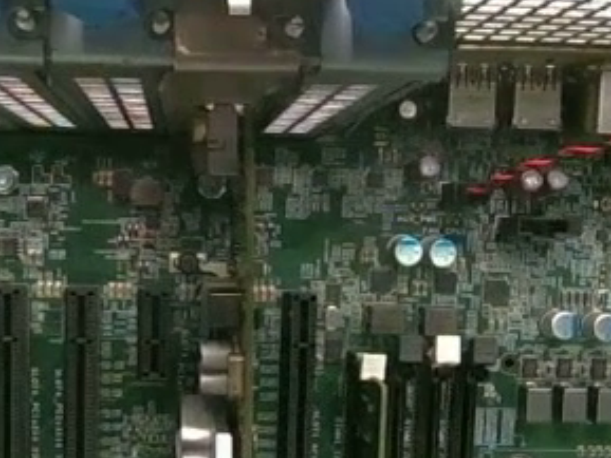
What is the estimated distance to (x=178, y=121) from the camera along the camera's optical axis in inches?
7.88

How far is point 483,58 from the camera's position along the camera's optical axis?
22.2 cm

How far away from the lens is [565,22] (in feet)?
0.63

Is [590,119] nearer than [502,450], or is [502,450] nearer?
[590,119]

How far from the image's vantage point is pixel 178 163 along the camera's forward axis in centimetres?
23.5

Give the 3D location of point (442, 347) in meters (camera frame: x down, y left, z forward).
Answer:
(0.032, -0.036, 0.228)

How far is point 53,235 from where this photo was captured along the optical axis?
9.08 inches

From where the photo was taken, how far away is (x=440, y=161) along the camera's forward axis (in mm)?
245

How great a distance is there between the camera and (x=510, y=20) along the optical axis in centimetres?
18.9

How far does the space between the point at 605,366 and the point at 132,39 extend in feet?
0.60

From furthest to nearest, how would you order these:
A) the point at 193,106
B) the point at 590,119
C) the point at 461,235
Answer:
the point at 461,235, the point at 590,119, the point at 193,106

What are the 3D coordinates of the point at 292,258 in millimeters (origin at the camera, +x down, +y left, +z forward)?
(9, 4, 241)

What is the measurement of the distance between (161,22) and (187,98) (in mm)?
34

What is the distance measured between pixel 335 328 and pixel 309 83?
111 millimetres

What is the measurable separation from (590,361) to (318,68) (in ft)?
0.52

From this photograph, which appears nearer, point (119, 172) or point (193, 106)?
point (193, 106)

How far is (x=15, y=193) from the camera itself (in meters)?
0.23

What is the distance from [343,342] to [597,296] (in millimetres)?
76

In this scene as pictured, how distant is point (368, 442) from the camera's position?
0.764 feet

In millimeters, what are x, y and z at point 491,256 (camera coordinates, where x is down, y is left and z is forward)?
(8, -53, 249)

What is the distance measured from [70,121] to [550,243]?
0.463 ft

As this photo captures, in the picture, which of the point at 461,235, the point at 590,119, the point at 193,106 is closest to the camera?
the point at 193,106

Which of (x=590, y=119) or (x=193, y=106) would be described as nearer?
(x=193, y=106)
